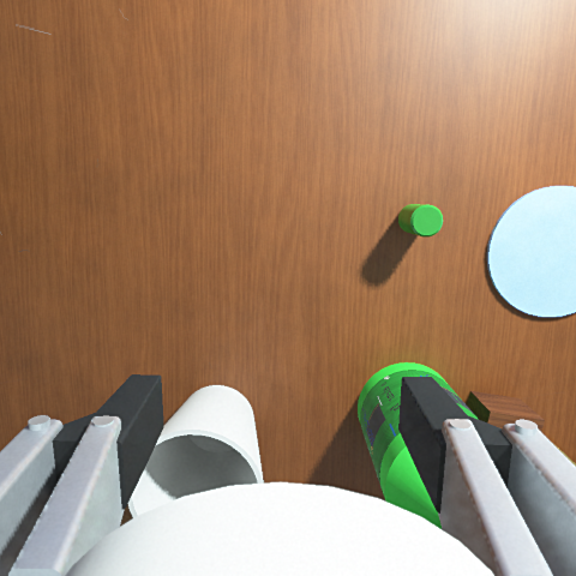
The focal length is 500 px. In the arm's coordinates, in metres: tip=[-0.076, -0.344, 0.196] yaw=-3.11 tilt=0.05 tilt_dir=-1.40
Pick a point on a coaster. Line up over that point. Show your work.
Coaster: pixel (555, 251)
Spot straight below the gripper: (283, 285)
Error right in the picture: about 0.184 m
Error up in the picture: about 0.026 m
Picture right, in the arm's axes = (cos(yaw), sin(yaw)) = (cos(-3.11), sin(-3.11)) = (-1.000, -0.032)
Picture up, in the arm's axes = (-sin(yaw), cos(yaw)) = (0.032, -1.000)
Move = error right * picture right + error up * picture up = 0.184 * (-1.000, -0.032) + 0.026 * (0.032, -1.000) = (-0.183, -0.032) m
New position = tip + move = (-0.076, -0.344) + (-0.183, -0.032) = (-0.259, -0.376) m
Distance to move = sqrt((-0.183)^2 + (-0.032)^2) = 0.186 m
Lined up before the move (within 0.02 m)? 0.186 >= 0.02, so no
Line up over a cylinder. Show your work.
Cylinder: pixel (420, 220)
Spot straight below the gripper: (283, 285)
Error right in the picture: about 0.084 m
Error up in the picture: about 0.047 m
Picture right, in the arm's axes = (cos(yaw), sin(yaw)) = (cos(-3.11), sin(-3.11)) = (-1.000, -0.032)
Picture up, in the arm's axes = (-sin(yaw), cos(yaw)) = (0.032, -1.000)
Move = error right * picture right + error up * picture up = 0.084 * (-1.000, -0.032) + 0.047 * (0.032, -1.000) = (-0.082, -0.050) m
New position = tip + move = (-0.076, -0.344) + (-0.082, -0.050) = (-0.158, -0.394) m
Distance to move = sqrt((-0.082)^2 + (-0.050)^2) = 0.096 m
Lined up before the move (within 0.02 m)? 0.096 >= 0.02, so no
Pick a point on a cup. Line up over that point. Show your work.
Cup: pixel (198, 454)
Spot straight below the gripper: (283, 285)
Error right in the picture: about -0.060 m
Error up in the picture: about -0.124 m
Picture right, in the arm's axes = (cos(yaw), sin(yaw)) = (cos(-3.11), sin(-3.11)) = (-1.000, -0.032)
Picture up, in the arm's axes = (-sin(yaw), cos(yaw)) = (0.032, -1.000)
Move = error right * picture right + error up * picture up = -0.060 * (-1.000, -0.032) + (-0.124) * (0.032, -1.000) = (0.056, 0.126) m
New position = tip + move = (-0.076, -0.344) + (0.056, 0.126) = (-0.020, -0.218) m
Distance to move = sqrt(0.056^2 + 0.126^2) = 0.138 m
Lined up before the move (within 0.02 m)? 0.138 >= 0.02, so no
